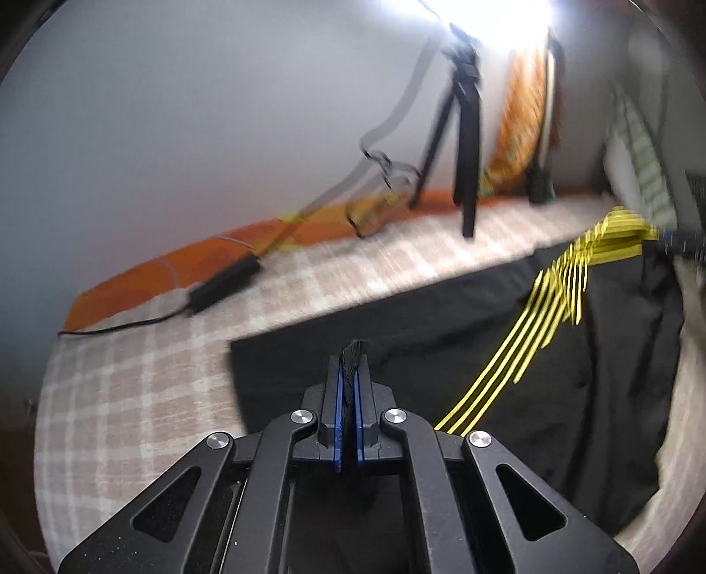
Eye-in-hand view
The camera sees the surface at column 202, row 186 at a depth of 24 cm.
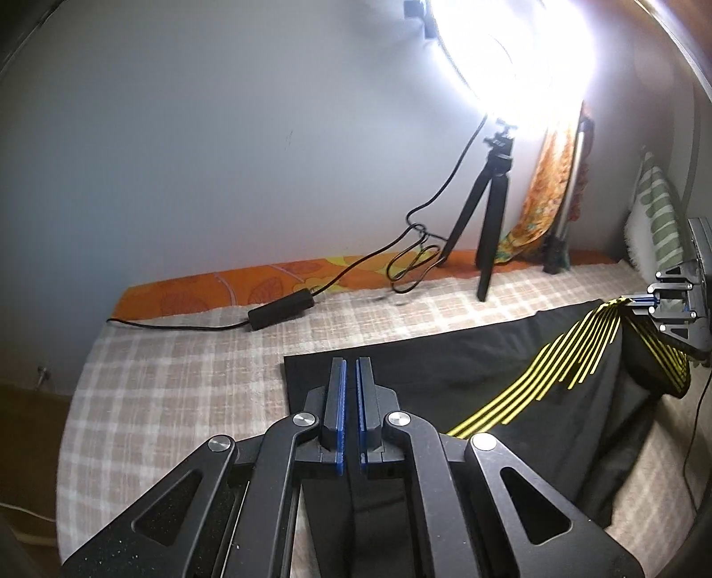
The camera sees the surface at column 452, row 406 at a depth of 20 cm.
